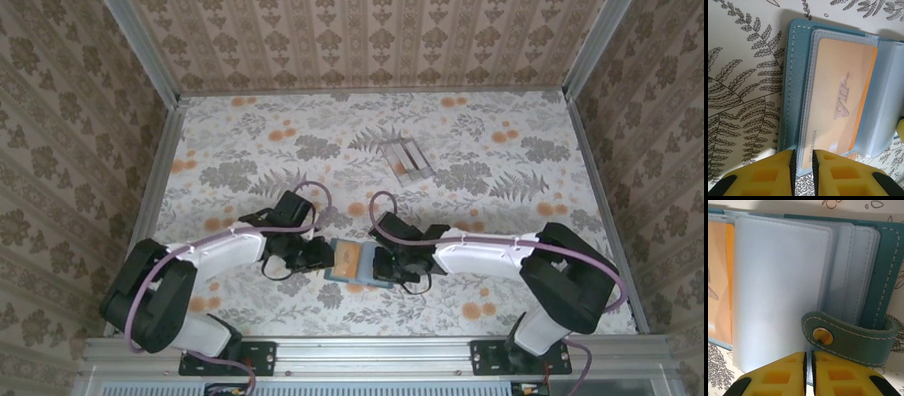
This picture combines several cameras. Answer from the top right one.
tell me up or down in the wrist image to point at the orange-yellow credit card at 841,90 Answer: Up.
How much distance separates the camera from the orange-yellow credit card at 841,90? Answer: 10.7 centimetres.
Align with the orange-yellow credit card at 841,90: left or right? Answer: Right.
